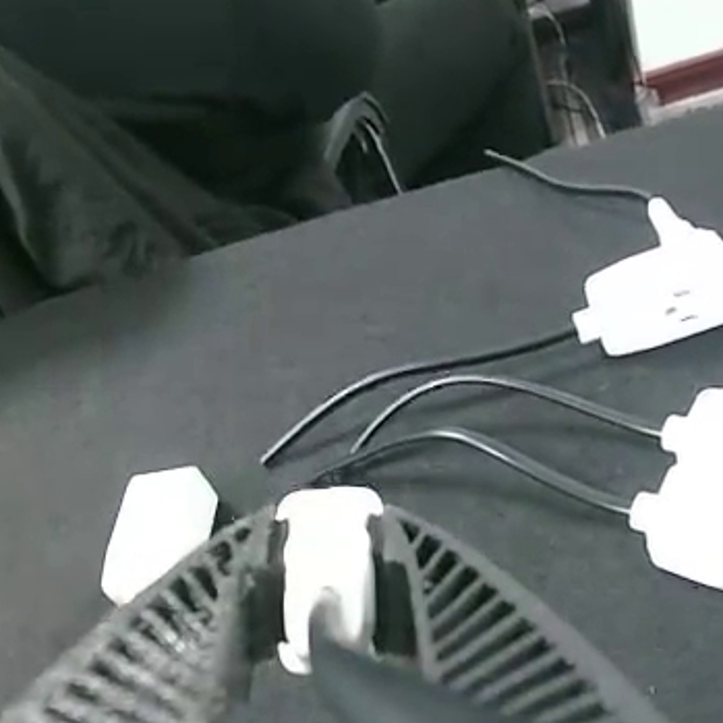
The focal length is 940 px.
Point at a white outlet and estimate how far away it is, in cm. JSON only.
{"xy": [663, 295], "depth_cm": 30.8}
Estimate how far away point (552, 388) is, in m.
0.317
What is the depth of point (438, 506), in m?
0.309
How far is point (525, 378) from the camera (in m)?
0.333
